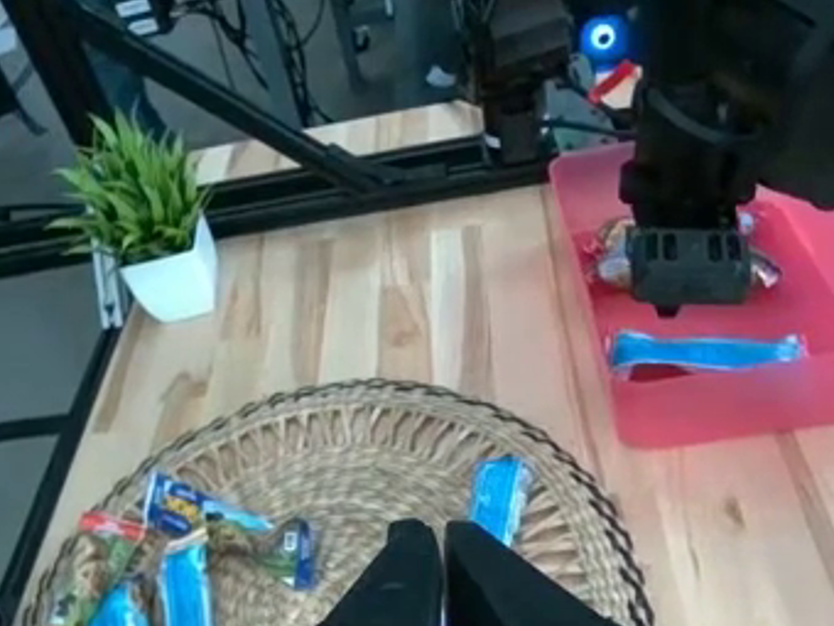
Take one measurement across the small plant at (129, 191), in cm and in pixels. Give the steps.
Real size ≈ 11.5 cm
Endpoints: (56, 174), (202, 209)
Size in pixels = sqrt((202 - 56)^2 + (209 - 174)^2) = 150 px
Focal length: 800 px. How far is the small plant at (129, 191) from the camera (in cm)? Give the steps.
Depth = focal length * real size / size in pixels = 800 * 11.5 / 150 = 61.3 cm
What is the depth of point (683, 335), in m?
0.55
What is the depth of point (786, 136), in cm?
31.7
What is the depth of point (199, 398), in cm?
61.1
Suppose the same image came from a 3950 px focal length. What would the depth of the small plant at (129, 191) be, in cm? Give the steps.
Depth = focal length * real size / size in pixels = 3950 * 11.5 / 150 = 302.8 cm
